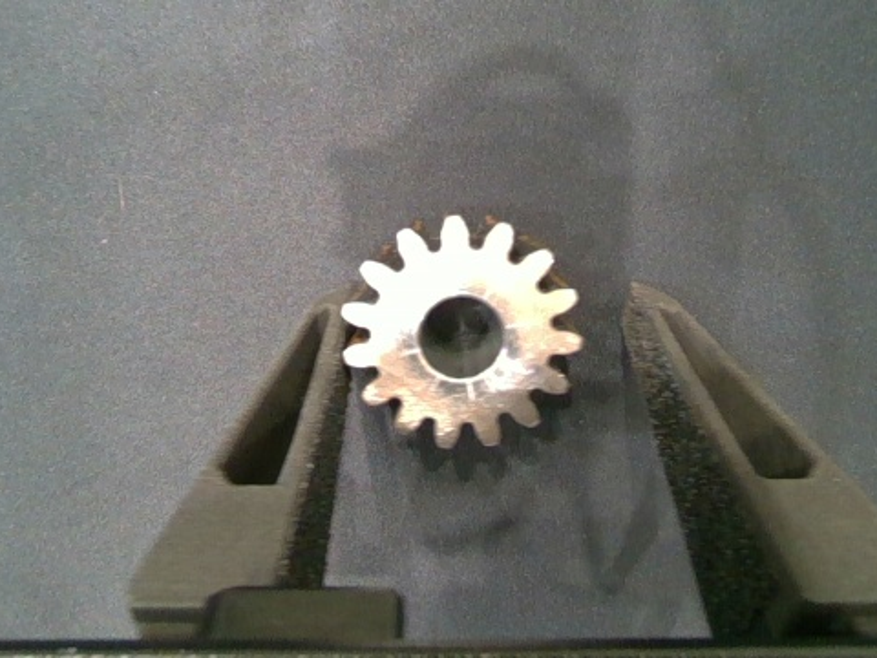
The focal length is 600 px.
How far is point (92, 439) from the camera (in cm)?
13.7
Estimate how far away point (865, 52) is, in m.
0.12
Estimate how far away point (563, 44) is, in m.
0.12
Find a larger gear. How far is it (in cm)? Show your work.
Pixel: (466, 340)
Opposite edges: (457, 216), (466, 422)
Span in the image = √((466 - 457)² + (422 - 216)²) = 206 px
Physical span ≈ 3.7 cm
Depth = focal length · physical span / span in the image = 600 · 3.7 / 206 = 10.8 cm
